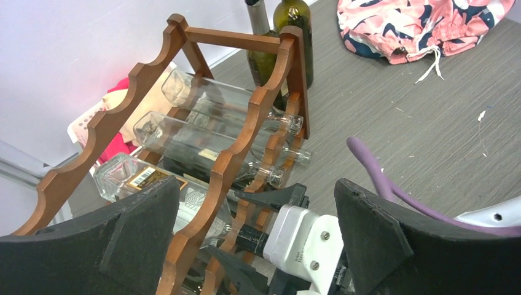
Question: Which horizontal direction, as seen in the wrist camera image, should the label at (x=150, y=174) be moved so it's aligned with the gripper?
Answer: Right

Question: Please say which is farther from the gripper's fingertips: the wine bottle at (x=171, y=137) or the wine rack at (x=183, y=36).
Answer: The wine rack

